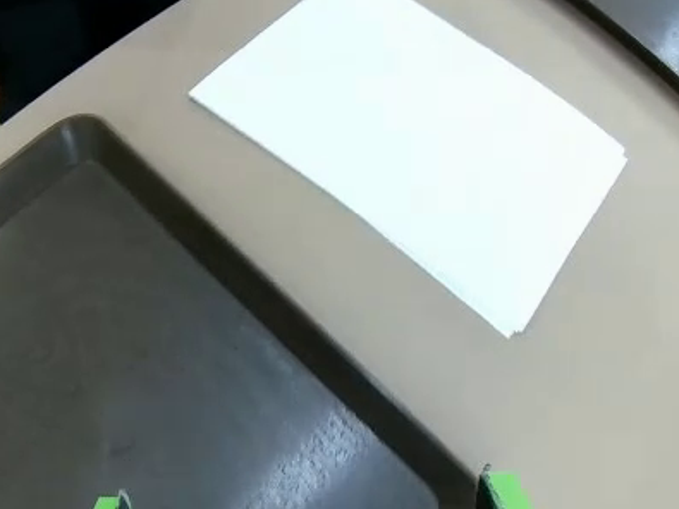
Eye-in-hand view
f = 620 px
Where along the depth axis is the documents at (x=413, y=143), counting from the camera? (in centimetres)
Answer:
It's 46.8 centimetres away.
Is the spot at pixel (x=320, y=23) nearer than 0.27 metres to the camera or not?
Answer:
no
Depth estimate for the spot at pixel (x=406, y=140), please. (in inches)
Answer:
Close to 18.5 inches.
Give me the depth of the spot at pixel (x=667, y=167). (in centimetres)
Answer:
Roughly 50.8 centimetres from the viewpoint.
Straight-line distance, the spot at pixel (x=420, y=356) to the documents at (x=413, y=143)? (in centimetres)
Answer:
Roughly 16.6 centimetres.
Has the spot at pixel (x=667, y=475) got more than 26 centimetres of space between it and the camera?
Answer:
yes
